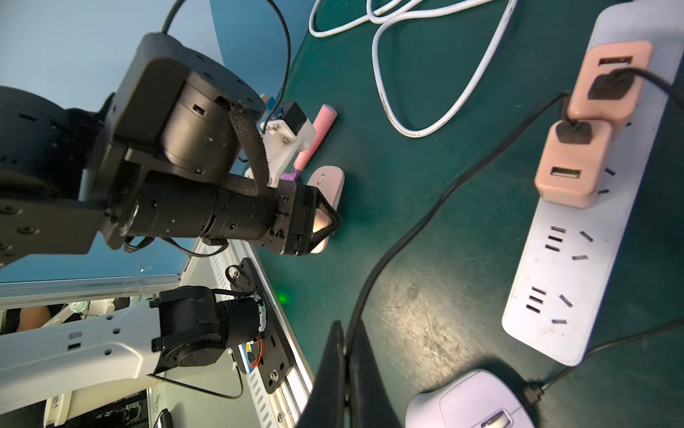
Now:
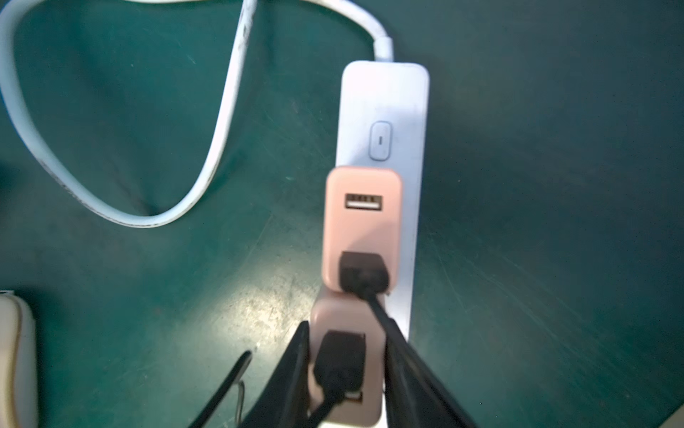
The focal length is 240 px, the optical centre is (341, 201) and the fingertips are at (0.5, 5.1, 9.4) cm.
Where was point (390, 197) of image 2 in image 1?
[640, 55]
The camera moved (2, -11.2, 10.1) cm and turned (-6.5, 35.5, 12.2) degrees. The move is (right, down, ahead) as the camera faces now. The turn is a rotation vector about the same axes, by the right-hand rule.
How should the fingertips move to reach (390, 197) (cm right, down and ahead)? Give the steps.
Same point in image 1: (640, 55)
Lens distortion: small, but non-square pixels can throw off triangulation
Estimated depth ≈ 8.0 cm
Right of the camera = (x - centre x) * depth / focal length = (390 - 341) * 8.0 / 240 = 1.6 cm
Down from the camera = (y - centre y) * depth / focal length = (197 - 201) * 8.0 / 240 = -0.1 cm
From the fingertips = (right, down, depth) - fingertips = (1.6, -0.1, 8.0) - (0.5, 5.1, 9.4) = (1.1, -5.2, -1.4) cm
Between the fingers? no
